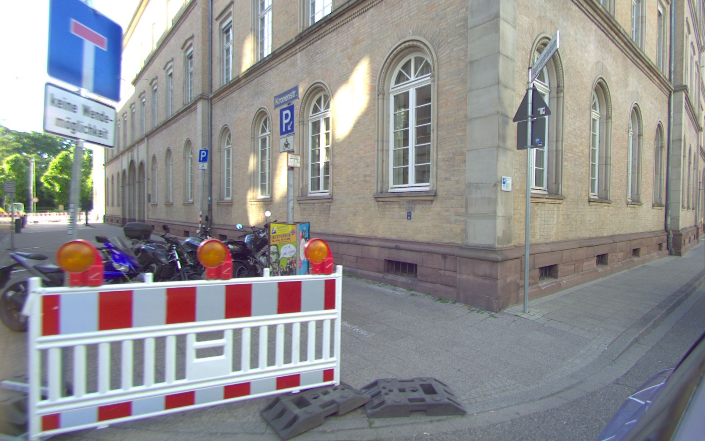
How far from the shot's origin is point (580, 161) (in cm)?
774

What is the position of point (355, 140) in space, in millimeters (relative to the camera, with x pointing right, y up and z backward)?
(163, 1633, -8134)

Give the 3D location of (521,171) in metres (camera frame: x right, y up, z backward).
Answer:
(2.92, 0.73, -6.12)

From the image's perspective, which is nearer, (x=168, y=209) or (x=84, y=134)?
(x=84, y=134)

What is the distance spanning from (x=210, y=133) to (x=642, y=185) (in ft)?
50.0

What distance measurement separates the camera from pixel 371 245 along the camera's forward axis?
7.66 metres

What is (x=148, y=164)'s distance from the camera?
73.5ft

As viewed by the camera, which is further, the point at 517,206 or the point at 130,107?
the point at 517,206

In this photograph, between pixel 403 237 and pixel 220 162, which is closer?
pixel 403 237

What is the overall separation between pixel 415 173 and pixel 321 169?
276 centimetres

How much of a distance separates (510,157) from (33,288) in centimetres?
684

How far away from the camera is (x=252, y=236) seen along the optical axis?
21.4 feet

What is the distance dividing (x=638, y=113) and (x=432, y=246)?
30.2 feet

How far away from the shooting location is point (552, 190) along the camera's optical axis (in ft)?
23.9

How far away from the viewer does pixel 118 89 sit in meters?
2.84

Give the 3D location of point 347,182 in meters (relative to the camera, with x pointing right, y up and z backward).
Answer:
(-0.01, 0.76, -8.39)

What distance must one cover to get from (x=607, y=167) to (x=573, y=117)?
2.69m

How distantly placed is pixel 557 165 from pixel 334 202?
4.77 metres

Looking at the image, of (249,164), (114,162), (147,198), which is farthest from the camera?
(114,162)

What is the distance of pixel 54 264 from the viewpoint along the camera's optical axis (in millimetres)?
4922

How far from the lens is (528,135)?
5509 millimetres

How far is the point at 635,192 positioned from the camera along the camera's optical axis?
1118 centimetres

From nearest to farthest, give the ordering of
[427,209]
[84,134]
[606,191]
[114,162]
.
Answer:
[84,134] → [427,209] → [606,191] → [114,162]
